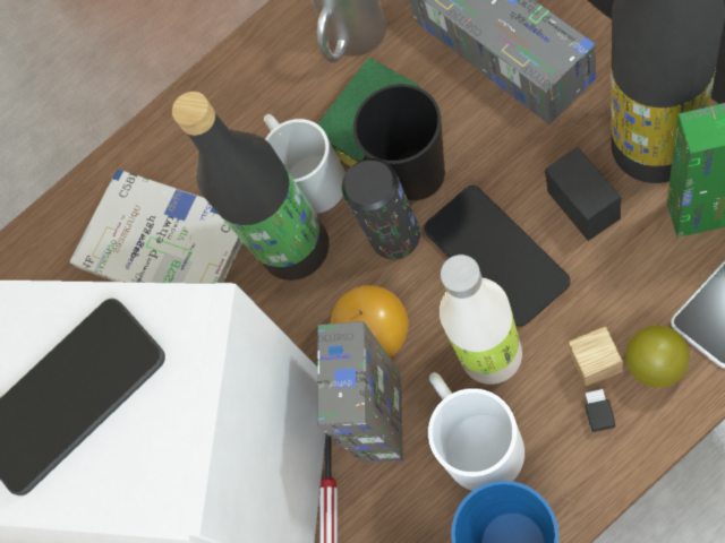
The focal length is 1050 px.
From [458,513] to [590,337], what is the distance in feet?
0.685

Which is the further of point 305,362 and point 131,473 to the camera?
point 305,362

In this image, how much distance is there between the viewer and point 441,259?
106.6 centimetres

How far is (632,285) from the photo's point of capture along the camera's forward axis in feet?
3.326

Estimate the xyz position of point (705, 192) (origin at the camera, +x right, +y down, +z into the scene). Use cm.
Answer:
(30.3, -7.0, 92.9)

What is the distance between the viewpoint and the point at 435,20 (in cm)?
111.6

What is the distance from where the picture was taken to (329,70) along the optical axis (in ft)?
3.847

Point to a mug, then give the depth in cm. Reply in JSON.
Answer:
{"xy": [349, 27], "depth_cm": 111.9}

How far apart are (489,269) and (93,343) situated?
423 millimetres

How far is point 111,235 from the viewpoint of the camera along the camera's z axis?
3.746ft

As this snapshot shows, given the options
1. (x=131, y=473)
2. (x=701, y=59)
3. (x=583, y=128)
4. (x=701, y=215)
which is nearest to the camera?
(x=131, y=473)

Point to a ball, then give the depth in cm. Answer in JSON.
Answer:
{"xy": [657, 356], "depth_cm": 92.9}

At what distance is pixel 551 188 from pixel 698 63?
0.228 meters

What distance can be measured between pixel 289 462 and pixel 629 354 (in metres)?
0.320

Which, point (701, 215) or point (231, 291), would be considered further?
point (701, 215)

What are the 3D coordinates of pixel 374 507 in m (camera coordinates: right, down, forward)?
(0.011, 0.223, 0.994)

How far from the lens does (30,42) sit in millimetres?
2150

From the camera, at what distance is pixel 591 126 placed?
1.080 metres

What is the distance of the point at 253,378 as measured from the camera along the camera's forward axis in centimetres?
82.0

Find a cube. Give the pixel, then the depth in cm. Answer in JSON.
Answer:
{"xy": [595, 355], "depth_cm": 96.1}
